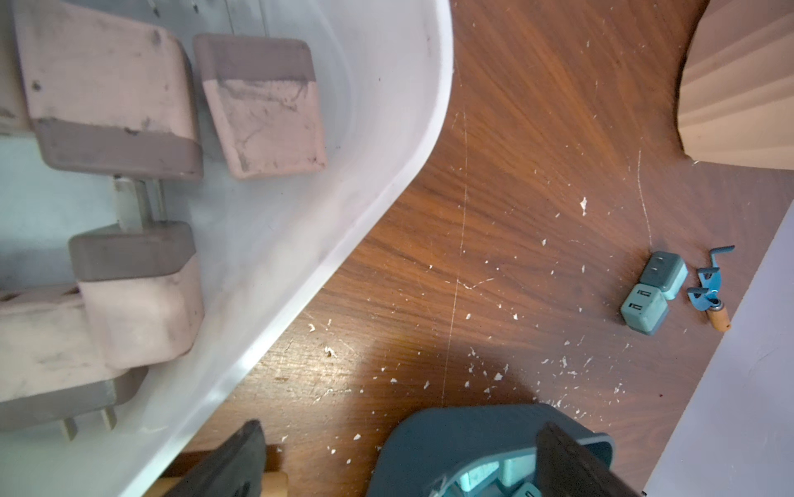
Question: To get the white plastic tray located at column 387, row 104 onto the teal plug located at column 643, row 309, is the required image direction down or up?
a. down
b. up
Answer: a

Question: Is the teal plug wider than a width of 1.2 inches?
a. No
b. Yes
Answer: b

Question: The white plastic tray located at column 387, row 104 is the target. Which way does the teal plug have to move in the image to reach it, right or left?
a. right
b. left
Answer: b

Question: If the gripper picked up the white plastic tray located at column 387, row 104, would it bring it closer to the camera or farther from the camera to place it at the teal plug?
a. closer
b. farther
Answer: b

